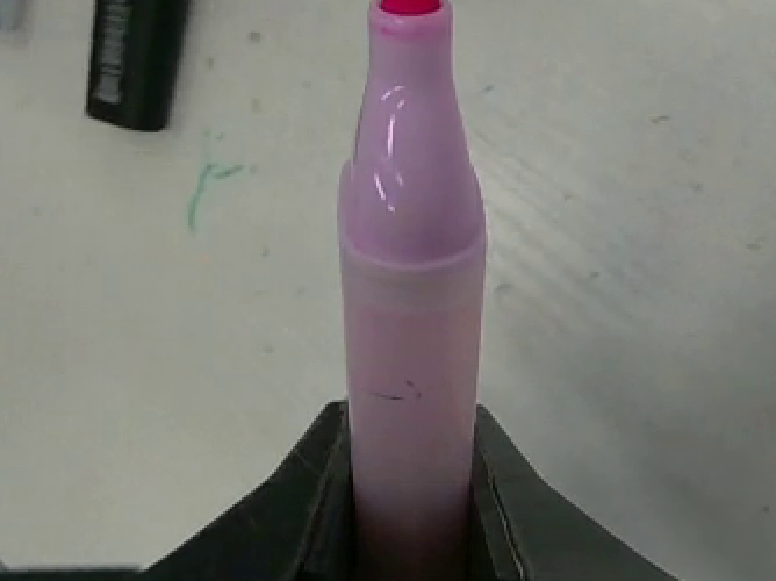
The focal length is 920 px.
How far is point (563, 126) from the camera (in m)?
0.19
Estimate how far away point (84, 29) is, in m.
0.25
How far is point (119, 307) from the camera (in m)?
0.25
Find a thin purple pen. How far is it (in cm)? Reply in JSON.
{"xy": [412, 228], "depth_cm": 8.4}
